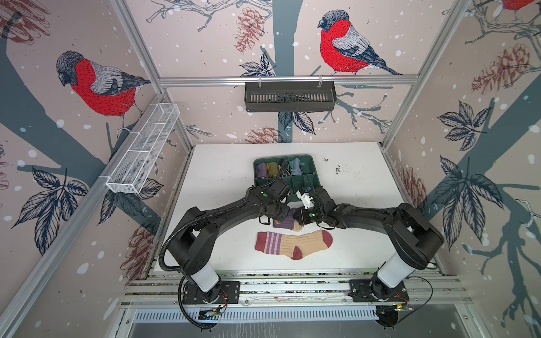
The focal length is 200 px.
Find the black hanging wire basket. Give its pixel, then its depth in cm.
(283, 98), 107.4 cm
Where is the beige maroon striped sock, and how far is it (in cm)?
(296, 246), 84.1 cm
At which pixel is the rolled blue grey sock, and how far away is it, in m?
(296, 169), 1.021 m
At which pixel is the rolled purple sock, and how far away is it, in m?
(263, 169), 1.023 m
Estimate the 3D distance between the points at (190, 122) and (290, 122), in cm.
55.7
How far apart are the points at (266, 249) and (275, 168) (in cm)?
37.9
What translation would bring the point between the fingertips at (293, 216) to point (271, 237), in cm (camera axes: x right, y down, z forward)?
-9.6, 8.1, -3.4
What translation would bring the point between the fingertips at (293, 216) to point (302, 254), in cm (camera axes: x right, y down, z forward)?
3.1, 13.3, -7.8
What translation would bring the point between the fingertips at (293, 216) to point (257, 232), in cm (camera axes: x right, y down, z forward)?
-15.5, 6.3, -2.0
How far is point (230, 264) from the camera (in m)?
0.814
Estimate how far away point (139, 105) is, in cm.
83.4
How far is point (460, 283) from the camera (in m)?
0.767
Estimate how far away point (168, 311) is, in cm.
71.0
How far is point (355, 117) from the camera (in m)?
1.135
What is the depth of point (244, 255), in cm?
83.0
